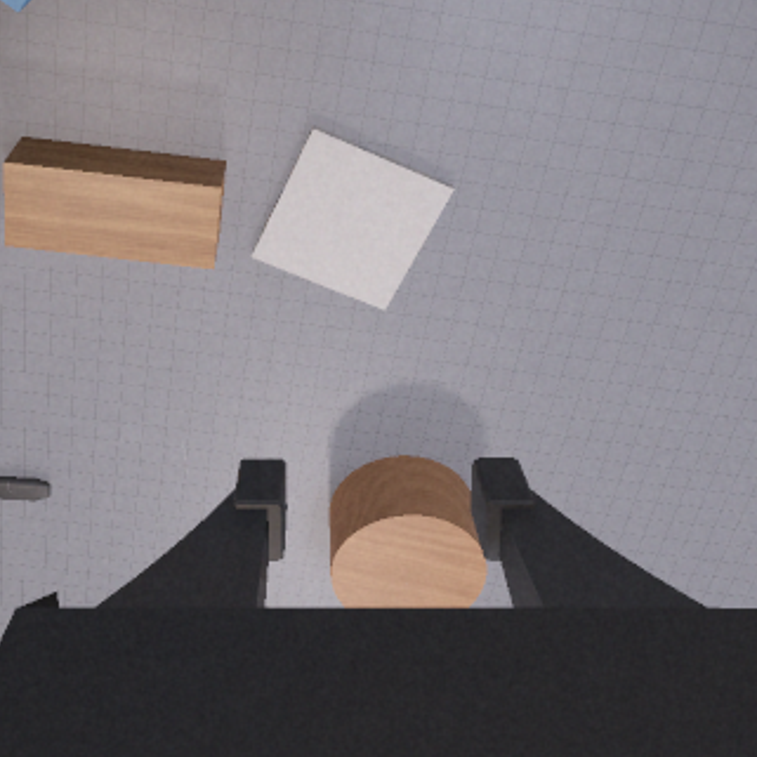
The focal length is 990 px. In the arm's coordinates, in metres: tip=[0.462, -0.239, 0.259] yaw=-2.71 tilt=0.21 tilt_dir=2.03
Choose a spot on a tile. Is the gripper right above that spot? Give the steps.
Tile: at (350, 218)
Where the gripper would land: (345, 116)
Offset right in the image: about 0.002 m
Offset up in the image: about -0.036 m
Image right, in the arm's axes = (cos(yaw), sin(yaw)) = (cos(-2.71), sin(-2.71)) = (-0.908, -0.418)
Image up, in the arm's axes = (-sin(yaw), cos(yaw)) = (0.418, -0.908)
Move = offset right * image right + offset up * image up = 0.002 * (-0.908, -0.418) + (-0.036) * (0.418, -0.908) = (-0.017, 0.032) m
New position = tip + move = (0.462, -0.239) + (-0.017, 0.032) = (0.445, -0.207) m
Distance to move = sqrt((-0.017)^2 + 0.032^2) = 0.036 m
Lined up (within 0.02 m)? 0.036 >= 0.02, so no
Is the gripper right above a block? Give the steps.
Block: at (114, 201)
Where the gripper would land: (345, 116)
Offset right in the image: about -0.077 m
Offset up in the image: about -0.019 m
Image right, in the arm's axes = (cos(yaw), sin(yaw)) = (cos(-2.71), sin(-2.71)) = (-0.908, -0.418)
Image up, in the arm's axes = (-sin(yaw), cos(yaw)) = (0.418, -0.908)
Move = offset right * image right + offset up * image up = -0.077 * (-0.908, -0.418) + (-0.019) * (0.418, -0.908) = (0.062, 0.049) m
New position = tip + move = (0.462, -0.239) + (0.062, 0.049) = (0.524, -0.190) m
Distance to move = sqrt(0.062^2 + 0.049^2) = 0.079 m
Lined up (within 0.02 m)? 0.079 >= 0.02, so no
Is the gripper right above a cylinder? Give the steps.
Cylinder: at (404, 536)
Where the gripper would land: (345, 116)
Offset right in the image: about 0.022 m
Offset up in the image: about -0.157 m
Image right, in the arm's axes = (cos(yaw), sin(yaw)) = (cos(-2.71), sin(-2.71)) = (-0.908, -0.418)
Image up, in the arm's axes = (-sin(yaw), cos(yaw)) = (0.418, -0.908)
Move = offset right * image right + offset up * image up = 0.022 * (-0.908, -0.418) + (-0.157) * (0.418, -0.908) = (-0.086, 0.133) m
New position = tip + move = (0.462, -0.239) + (-0.086, 0.133) = (0.376, -0.106) m
Distance to move = sqrt((-0.086)^2 + 0.133^2) = 0.158 m
Lined up (within 0.02 m)? 0.158 >= 0.02, so no
